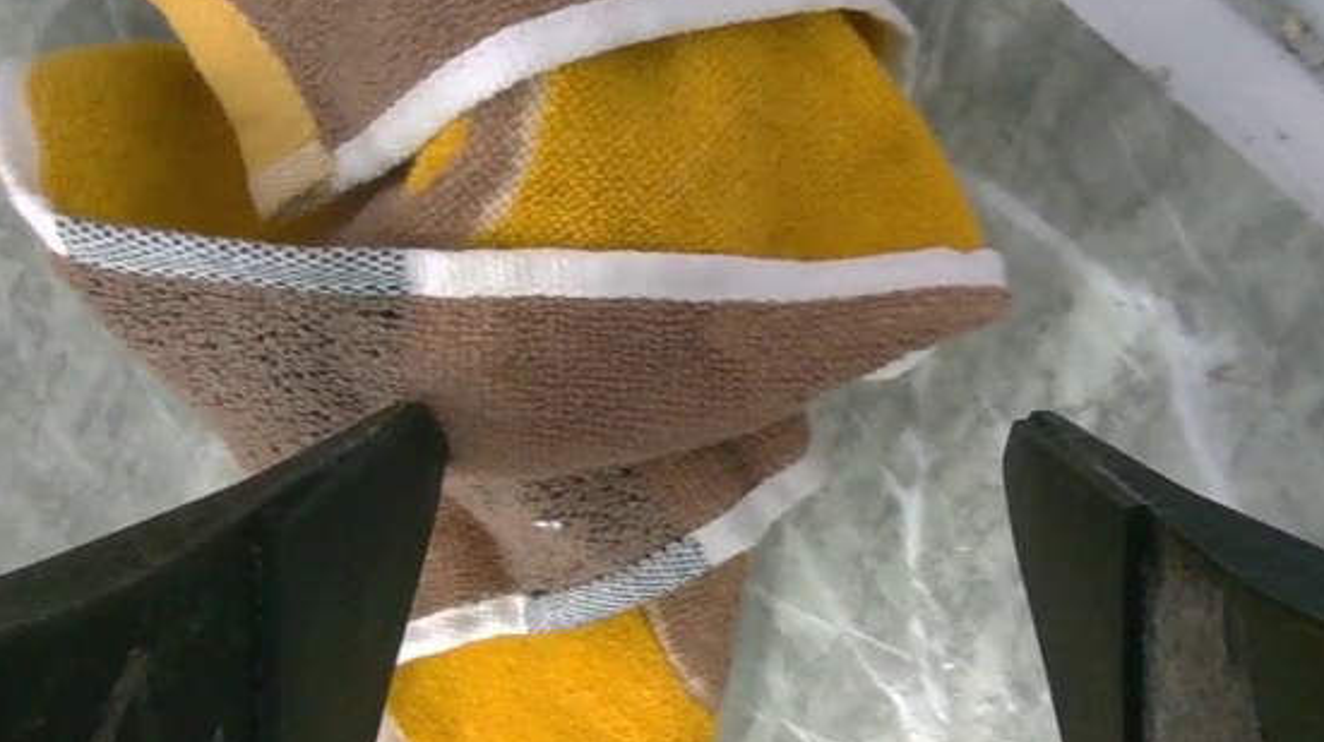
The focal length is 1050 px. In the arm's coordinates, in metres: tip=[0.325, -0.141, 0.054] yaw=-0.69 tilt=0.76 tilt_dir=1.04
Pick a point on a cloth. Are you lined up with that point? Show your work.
Cloth: at (513, 174)
Where the gripper would land if lowered vertically: (721, 438)
Error right in the image ≈ -0.023 m
Error up in the image ≈ 0.038 m
Image right, in the arm's axes = (cos(yaw), sin(yaw)) = (cos(-0.69), sin(-0.69)) = (0.771, -0.637)
Image up, in the arm's axes = (-sin(yaw), cos(yaw)) = (0.637, 0.771)
Move = error right * image right + error up * image up = -0.023 * (0.771, -0.637) + 0.038 * (0.637, 0.771) = (0.006, 0.044) m
Target = tip + move = (0.325, -0.141) + (0.006, 0.044) = (0.331, -0.097) m
Length of the move = sqrt(0.006^2 + 0.044^2) = 0.044 m
Lined up (within 0.02 m)? 0.044 >= 0.02, so no
